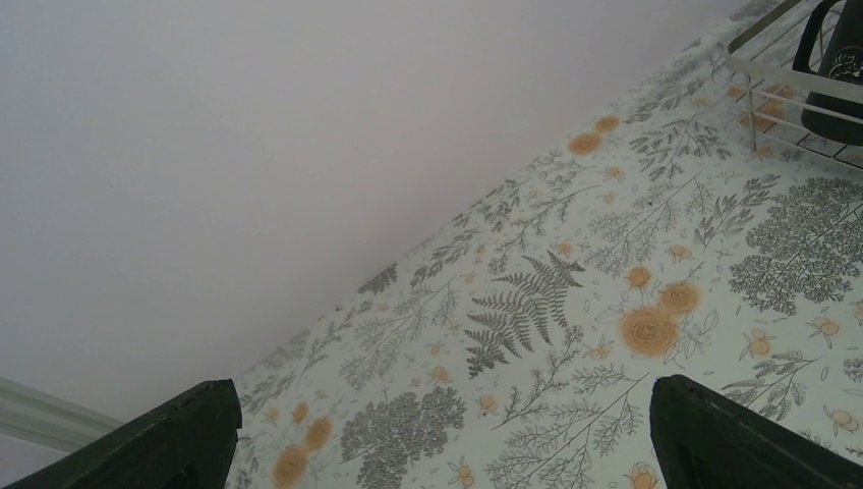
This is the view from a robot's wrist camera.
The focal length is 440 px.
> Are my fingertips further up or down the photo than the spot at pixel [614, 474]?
The fingertips are further up in the photo.
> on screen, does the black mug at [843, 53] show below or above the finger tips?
In the shot, the black mug at [843, 53] is above the finger tips.
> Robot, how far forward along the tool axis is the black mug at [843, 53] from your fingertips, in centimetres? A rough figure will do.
Approximately 29 cm.
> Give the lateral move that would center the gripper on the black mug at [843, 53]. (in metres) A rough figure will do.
0.30 m to the right, more or less.
